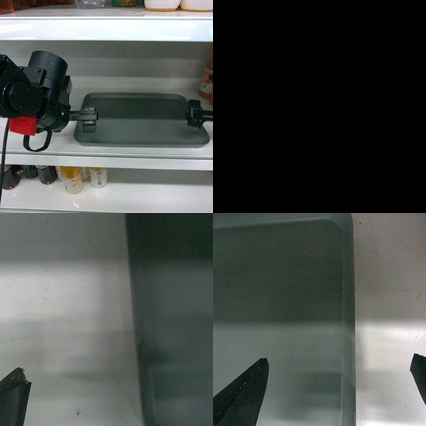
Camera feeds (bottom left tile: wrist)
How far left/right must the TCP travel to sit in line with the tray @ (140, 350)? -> right: 0.013 meters
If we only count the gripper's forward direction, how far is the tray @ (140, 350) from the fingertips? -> 0.038 meters
